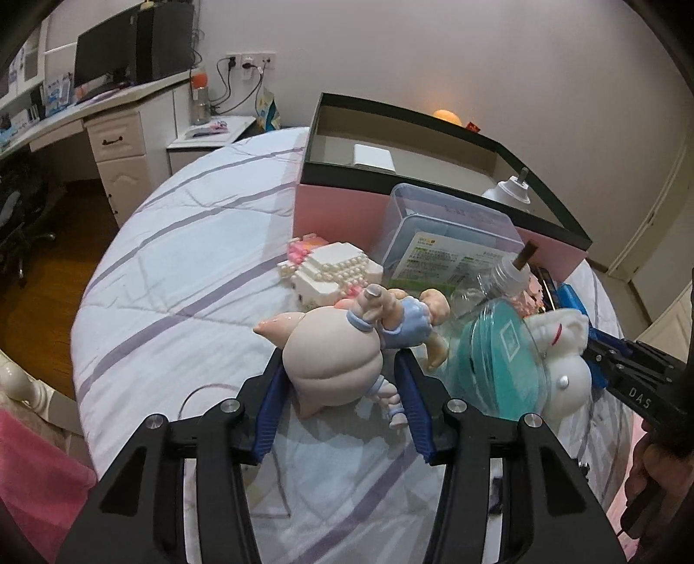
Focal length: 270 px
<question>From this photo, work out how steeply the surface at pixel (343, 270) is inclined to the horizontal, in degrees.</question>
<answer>Approximately 8 degrees.</answer>
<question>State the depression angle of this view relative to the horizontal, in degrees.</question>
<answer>Approximately 48 degrees.</answer>
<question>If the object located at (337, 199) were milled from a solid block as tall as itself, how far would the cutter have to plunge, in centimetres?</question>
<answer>Approximately 5 cm.</answer>
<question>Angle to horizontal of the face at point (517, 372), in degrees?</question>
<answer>Approximately 14 degrees.</answer>
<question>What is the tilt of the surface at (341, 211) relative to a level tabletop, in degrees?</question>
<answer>Approximately 89 degrees.</answer>
